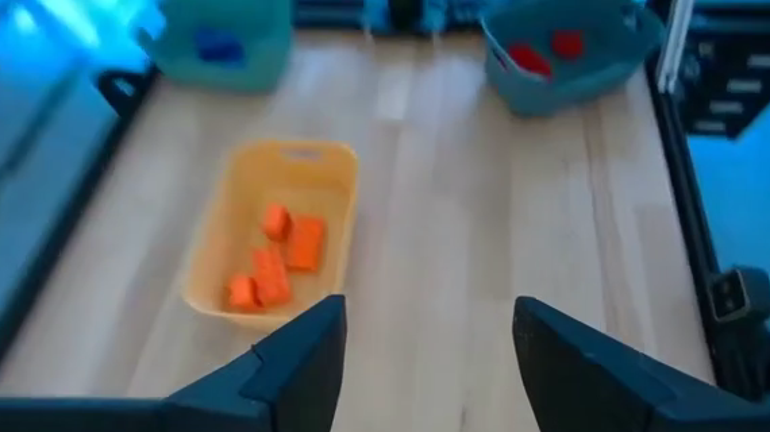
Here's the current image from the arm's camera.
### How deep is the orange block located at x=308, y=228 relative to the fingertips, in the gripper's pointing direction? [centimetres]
37.3 centimetres along the approach axis.

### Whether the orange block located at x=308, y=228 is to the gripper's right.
No.

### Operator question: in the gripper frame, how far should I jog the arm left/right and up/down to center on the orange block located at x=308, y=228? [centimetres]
It's 10.3 centimetres to the left and 9.5 centimetres down.

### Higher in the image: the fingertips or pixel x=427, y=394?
In the image, the fingertips appear higher than pixel x=427, y=394.

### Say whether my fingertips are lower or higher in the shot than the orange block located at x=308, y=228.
In the shot, the fingertips appear lower than the orange block located at x=308, y=228.

